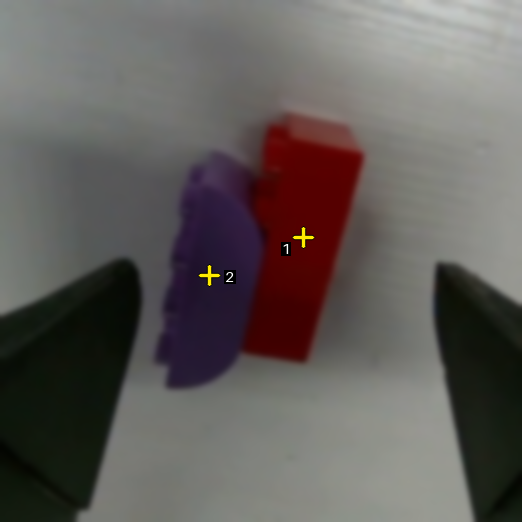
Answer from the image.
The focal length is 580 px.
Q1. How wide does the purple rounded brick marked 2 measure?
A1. 2.3 centimeters.

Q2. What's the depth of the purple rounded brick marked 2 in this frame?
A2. 15.2 centimeters.

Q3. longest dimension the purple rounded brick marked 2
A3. 6.7 centimeters.

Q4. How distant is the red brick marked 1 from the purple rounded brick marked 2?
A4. 2.7 centimeters.

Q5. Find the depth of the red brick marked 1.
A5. 15.0 centimeters.

